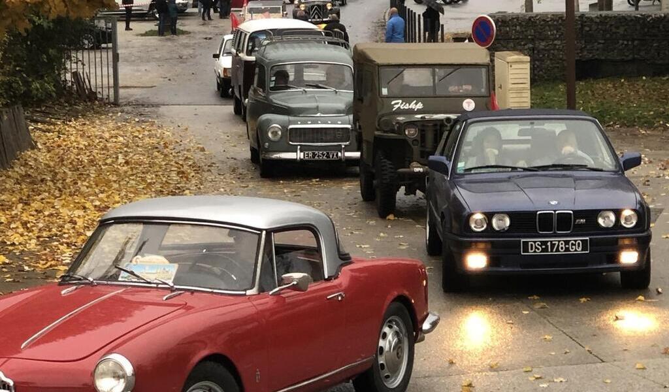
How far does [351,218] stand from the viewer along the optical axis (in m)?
16.2

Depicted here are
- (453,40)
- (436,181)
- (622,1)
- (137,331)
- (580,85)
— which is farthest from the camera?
(622,1)

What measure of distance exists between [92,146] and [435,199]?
1234 centimetres

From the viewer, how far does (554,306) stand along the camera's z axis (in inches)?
422

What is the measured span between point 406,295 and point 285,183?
11.9 metres

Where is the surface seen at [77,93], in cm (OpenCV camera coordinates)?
(-626, -251, 3067)

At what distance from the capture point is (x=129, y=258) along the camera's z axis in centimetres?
680

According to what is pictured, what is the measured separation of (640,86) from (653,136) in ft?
15.7

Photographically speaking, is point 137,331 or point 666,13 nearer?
point 137,331

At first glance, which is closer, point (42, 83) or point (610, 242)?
point (610, 242)

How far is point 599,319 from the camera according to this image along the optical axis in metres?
10.2

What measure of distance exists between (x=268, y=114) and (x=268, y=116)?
0.40m

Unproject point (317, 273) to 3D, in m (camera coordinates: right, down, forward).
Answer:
(-0.10, 0.45, 7.30)

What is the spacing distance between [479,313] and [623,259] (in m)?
1.33

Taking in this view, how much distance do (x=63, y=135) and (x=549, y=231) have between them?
1561 centimetres

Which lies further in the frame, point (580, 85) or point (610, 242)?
point (580, 85)

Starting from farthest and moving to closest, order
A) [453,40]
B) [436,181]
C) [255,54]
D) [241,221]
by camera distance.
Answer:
[453,40] > [255,54] > [436,181] > [241,221]

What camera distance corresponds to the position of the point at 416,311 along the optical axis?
26.4 ft

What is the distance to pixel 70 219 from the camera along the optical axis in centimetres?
1507

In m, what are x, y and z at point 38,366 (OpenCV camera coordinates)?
(-1.33, 0.76, 5.64)

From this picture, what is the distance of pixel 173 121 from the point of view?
28.1 meters

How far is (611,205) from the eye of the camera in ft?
35.0

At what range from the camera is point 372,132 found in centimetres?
1677
